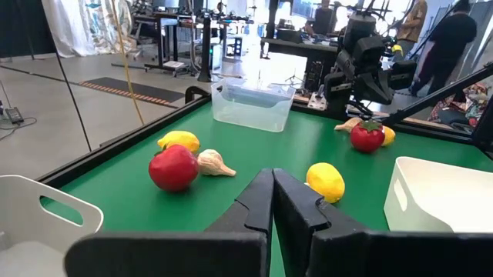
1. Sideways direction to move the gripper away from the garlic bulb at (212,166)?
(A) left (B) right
B
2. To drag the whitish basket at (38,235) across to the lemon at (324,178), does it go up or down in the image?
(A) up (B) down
A
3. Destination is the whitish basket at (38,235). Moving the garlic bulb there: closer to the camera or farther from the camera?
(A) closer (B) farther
A
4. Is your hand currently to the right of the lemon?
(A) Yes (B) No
B
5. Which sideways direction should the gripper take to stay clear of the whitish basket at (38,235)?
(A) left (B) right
B
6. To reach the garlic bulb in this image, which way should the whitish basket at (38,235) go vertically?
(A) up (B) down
A
